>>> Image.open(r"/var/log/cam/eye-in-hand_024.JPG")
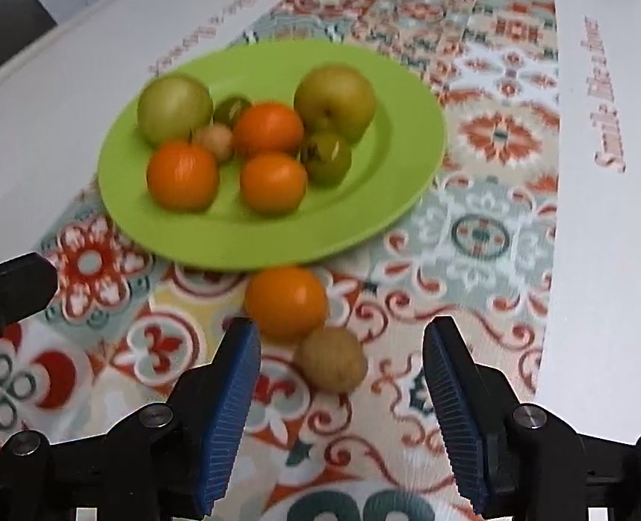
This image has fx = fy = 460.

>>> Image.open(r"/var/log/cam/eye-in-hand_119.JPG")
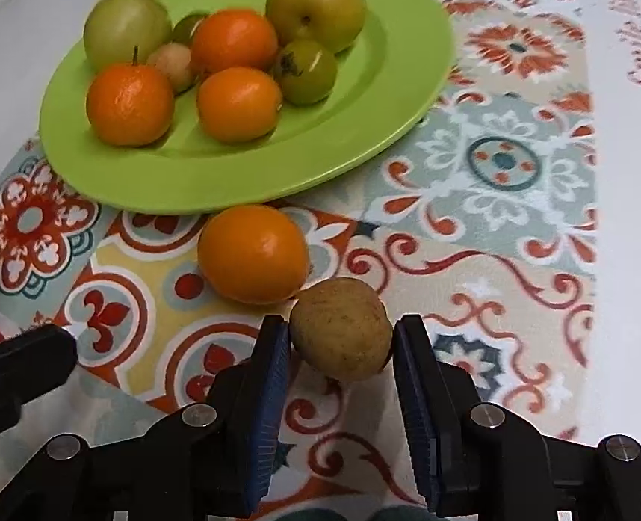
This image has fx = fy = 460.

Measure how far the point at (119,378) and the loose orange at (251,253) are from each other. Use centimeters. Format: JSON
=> {"result_cm": 6.8}
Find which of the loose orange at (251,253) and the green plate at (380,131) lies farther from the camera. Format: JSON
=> {"result": "green plate"}
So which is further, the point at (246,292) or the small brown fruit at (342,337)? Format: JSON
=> {"result": "point at (246,292)"}
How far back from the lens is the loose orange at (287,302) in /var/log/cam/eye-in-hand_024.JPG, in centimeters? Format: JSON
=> {"result_cm": 19.1}
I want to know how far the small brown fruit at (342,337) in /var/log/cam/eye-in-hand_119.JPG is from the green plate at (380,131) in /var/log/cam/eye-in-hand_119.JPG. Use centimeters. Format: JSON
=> {"result_cm": 9.0}
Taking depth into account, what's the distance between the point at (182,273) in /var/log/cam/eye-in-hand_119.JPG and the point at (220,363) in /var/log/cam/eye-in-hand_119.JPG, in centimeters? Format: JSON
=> {"result_cm": 3.9}
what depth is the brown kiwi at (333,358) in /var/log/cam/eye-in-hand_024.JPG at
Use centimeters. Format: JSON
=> {"result_cm": 17.8}
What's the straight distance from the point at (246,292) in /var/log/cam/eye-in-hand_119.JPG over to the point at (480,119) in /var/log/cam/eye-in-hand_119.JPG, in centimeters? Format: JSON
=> {"result_cm": 13.0}
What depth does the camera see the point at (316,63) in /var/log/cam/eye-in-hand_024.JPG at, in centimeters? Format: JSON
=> {"result_cm": 32.2}
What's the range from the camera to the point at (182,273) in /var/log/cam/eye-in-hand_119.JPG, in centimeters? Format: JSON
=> {"result_cm": 16.8}
